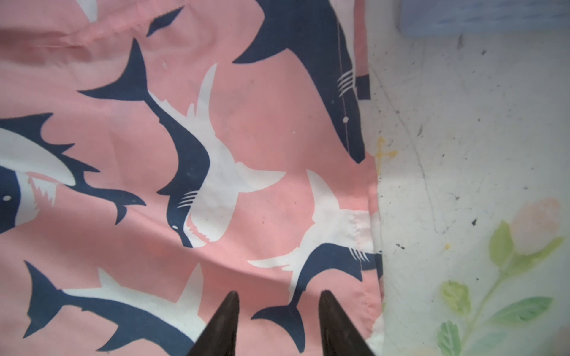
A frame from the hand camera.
Is the pink garment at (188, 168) leftward or rightward of the gripper? Left
distance camera the pink garment
[cm] Approx. 14.9cm
Need the vertical delta between the gripper's pointing axis and the pink garment in tool coordinates. [cm] Up: 3.2cm
